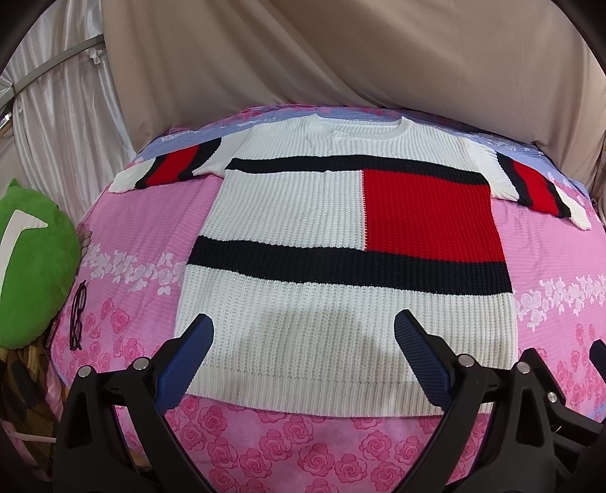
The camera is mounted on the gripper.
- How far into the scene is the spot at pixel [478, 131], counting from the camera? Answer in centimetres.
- Maybe 45.9 centimetres.
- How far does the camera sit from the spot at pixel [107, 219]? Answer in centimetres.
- It's about 38.4 centimetres away.
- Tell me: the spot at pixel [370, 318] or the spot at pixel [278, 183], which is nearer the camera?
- The spot at pixel [370, 318], I think.
